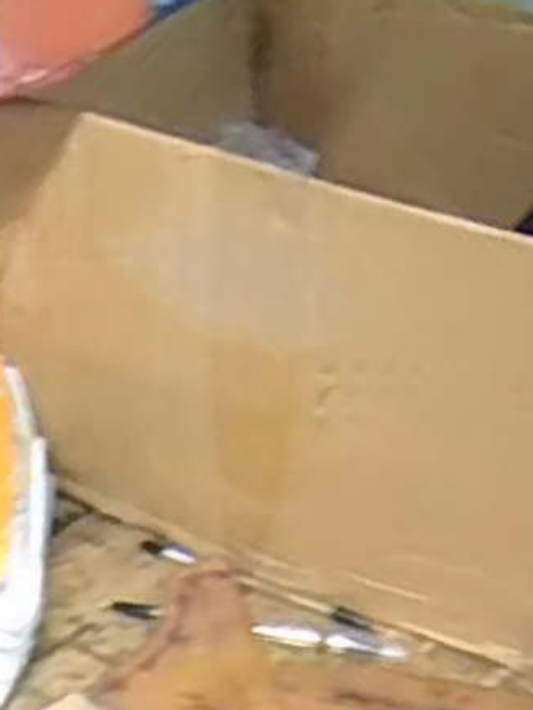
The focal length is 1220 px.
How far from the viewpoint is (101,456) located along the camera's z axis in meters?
0.661

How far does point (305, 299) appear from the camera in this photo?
1.830ft

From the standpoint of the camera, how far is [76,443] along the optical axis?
0.663 meters

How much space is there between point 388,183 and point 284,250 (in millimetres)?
373

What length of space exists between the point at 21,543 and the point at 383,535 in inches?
6.95

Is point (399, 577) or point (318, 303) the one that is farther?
point (399, 577)

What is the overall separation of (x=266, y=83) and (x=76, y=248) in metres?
0.349

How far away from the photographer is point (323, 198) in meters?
0.524

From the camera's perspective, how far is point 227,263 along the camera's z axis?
1.861ft

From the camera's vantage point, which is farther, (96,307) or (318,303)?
(96,307)

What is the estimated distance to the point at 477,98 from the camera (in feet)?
2.703

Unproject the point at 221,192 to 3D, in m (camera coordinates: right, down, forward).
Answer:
(-0.020, -0.072, 0.548)

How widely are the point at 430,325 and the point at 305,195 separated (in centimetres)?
7.8

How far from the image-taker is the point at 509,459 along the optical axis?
0.554m

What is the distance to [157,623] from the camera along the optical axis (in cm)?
60.9

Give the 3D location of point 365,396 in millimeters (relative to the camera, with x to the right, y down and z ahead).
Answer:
(47, 20, 574)

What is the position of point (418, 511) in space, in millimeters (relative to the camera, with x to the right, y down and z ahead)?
(75, 77, 594)

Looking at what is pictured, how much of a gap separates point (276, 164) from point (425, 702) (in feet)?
0.863

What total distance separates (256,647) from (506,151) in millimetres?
413

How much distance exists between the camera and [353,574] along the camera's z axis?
2.048ft
